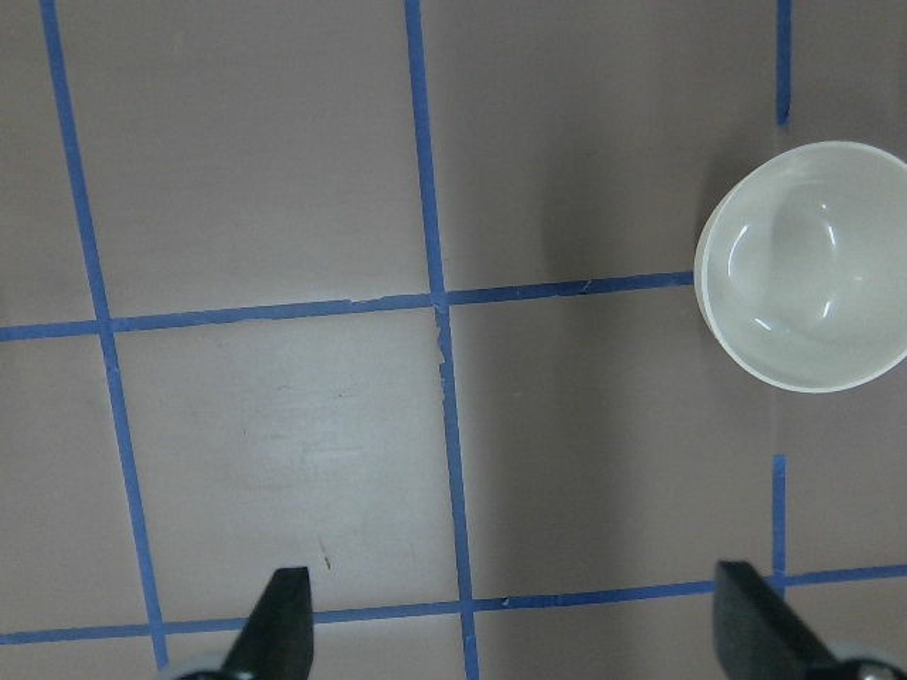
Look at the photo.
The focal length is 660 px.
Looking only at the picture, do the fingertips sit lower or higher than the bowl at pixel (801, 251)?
lower

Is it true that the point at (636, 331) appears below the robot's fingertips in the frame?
no

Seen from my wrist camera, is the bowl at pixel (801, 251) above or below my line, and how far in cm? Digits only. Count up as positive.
8.7

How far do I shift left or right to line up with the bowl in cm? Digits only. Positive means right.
22.5

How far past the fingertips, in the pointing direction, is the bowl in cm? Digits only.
31.0

